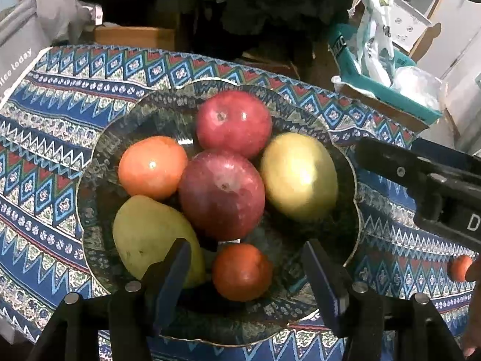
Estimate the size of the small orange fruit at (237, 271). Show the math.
Real size ~ 4.5 cm
Edges: (211, 271), (272, 273)
Size in the image = sqrt((272 - 211)**2 + (273 - 271)**2) = 61 px
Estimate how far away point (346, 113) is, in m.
0.272
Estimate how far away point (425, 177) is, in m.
0.069
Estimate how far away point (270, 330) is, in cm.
12.9
